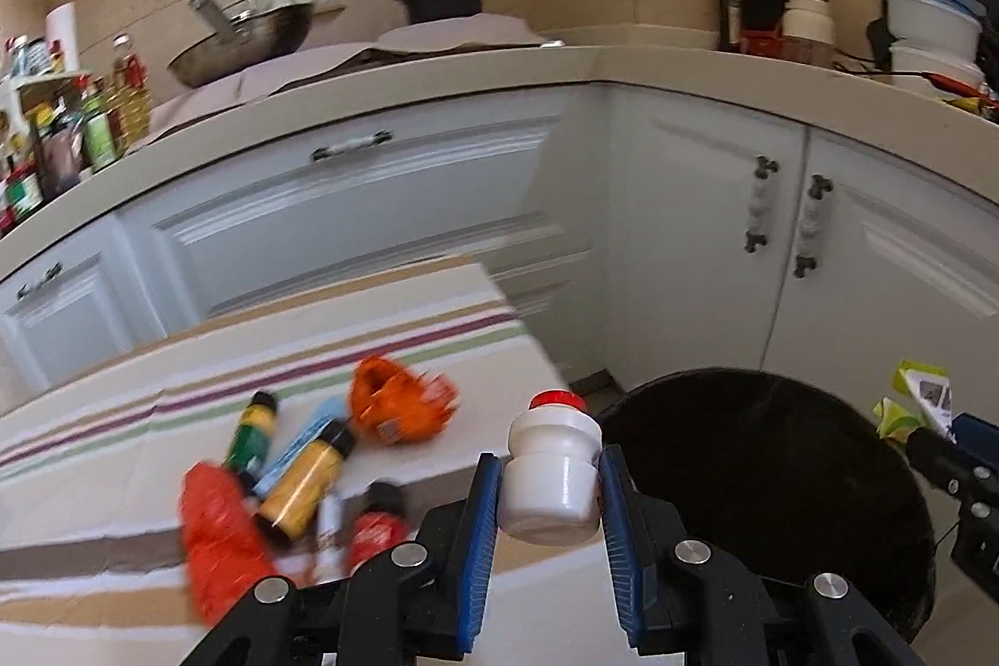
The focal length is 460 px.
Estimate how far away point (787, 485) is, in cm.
36.7
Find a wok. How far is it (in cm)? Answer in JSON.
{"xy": [242, 47], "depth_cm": 52.9}
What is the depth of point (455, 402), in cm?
23.2
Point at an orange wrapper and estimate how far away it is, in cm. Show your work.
Pixel: (396, 408)
Edges: (387, 446), (411, 370)
Apparent size = sqrt((411 - 387)^2 + (446 - 370)^2) = 80 px
Physical size ≈ 4.1 cm
Depth = focal length * physical size / apparent size = 460 * 4.1 / 80 = 23.6 cm
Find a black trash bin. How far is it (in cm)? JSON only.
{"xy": [769, 487], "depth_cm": 37.8}
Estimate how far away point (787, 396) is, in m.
0.355
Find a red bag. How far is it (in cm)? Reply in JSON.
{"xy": [216, 539], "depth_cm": 13.6}
